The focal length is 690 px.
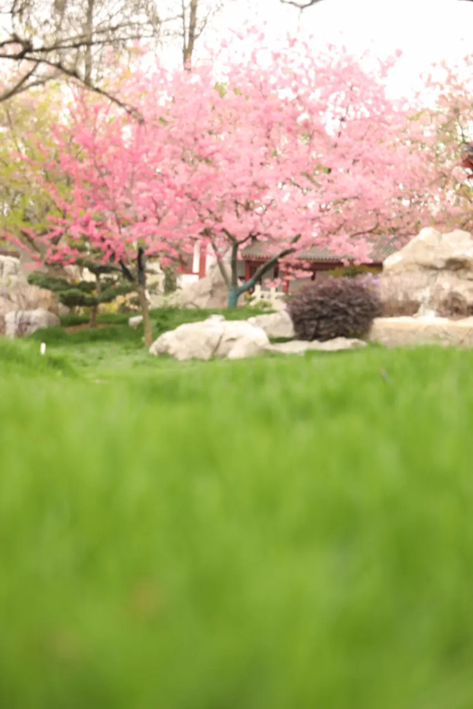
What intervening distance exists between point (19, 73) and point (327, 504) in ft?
83.1

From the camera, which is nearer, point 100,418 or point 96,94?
point 100,418

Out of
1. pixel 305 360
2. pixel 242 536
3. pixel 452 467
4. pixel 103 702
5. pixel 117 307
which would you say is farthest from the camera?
pixel 117 307

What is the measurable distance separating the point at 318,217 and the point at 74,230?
23.6ft

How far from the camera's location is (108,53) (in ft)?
38.5

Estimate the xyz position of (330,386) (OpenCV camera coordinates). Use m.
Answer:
(0.48, 0.16, 3.51)

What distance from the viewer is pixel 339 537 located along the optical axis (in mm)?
1247

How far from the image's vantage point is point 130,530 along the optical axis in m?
1.19

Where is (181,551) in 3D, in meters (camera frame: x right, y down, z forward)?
(-0.09, 0.31, 1.10)

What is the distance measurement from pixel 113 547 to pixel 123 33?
40.3 feet

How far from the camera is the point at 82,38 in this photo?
37.6 feet

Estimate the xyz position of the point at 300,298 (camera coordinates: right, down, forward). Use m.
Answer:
(1.60, -1.40, 17.12)

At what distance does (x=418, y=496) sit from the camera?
149 cm

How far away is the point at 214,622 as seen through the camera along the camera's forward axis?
88cm

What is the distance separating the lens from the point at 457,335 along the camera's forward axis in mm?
15375

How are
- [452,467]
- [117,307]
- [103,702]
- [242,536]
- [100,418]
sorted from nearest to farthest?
1. [103,702]
2. [242,536]
3. [452,467]
4. [100,418]
5. [117,307]

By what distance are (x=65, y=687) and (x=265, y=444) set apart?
1.12 meters

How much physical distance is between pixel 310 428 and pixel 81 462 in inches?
35.6

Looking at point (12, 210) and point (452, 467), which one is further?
point (12, 210)

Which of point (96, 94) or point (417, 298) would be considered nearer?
point (417, 298)

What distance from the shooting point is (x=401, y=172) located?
75.4ft

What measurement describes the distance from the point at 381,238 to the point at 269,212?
16.8 m

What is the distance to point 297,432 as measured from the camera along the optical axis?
2.22 m
